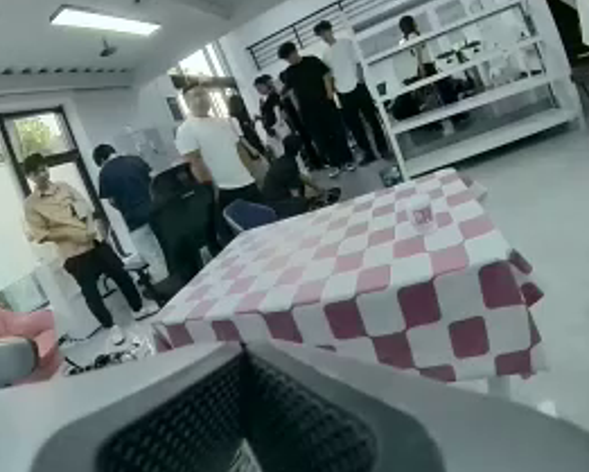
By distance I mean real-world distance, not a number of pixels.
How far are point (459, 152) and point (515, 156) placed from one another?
64.8cm

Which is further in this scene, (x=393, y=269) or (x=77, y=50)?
(x=77, y=50)

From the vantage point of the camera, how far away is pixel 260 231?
4.061 ft

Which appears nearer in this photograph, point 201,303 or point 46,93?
point 201,303

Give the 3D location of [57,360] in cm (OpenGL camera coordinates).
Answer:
(-161.1, -93.0, -202.5)

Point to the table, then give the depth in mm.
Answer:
(396, 276), 614 mm

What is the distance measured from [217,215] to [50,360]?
1.52 m

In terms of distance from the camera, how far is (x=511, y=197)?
2395 mm

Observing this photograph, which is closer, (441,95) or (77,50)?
(77,50)

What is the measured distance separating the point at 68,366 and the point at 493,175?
3.83 metres

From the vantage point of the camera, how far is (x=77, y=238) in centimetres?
239.0

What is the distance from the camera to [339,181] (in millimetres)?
4179

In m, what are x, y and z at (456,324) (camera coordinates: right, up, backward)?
(0.283, -0.157, -0.580)

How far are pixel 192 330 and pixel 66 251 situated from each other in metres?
2.21

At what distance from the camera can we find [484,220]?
2.147ft

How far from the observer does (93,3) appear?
2.27m

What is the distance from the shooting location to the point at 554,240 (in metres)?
1.72

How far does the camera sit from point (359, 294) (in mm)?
616
